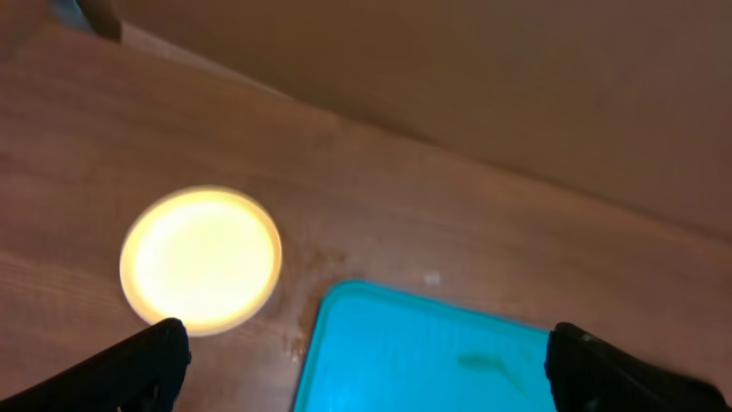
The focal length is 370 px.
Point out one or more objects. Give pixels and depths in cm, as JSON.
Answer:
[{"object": "round pale yellow-green plate", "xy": [200, 262], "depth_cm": 47.2}]

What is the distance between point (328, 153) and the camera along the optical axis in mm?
619

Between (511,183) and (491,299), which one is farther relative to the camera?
(511,183)

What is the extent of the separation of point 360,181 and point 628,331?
0.503m

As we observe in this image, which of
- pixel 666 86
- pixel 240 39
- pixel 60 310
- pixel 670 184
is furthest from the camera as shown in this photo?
pixel 670 184

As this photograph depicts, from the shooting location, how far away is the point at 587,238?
678mm

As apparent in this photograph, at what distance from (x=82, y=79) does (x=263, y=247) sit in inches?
15.59

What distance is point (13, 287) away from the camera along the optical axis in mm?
414

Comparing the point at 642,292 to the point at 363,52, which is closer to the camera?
the point at 363,52

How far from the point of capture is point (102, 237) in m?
0.464

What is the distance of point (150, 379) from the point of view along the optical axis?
8.0cm

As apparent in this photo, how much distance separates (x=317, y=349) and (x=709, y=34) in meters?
0.599

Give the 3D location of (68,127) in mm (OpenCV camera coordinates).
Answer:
(-427, -113, 521)

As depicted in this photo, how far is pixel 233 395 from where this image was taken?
42.1 centimetres

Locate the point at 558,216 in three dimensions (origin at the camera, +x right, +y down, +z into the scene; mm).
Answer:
(352, 18, 685)

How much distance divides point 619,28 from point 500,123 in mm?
206

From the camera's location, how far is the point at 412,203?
0.615 metres

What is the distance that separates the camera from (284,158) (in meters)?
0.591
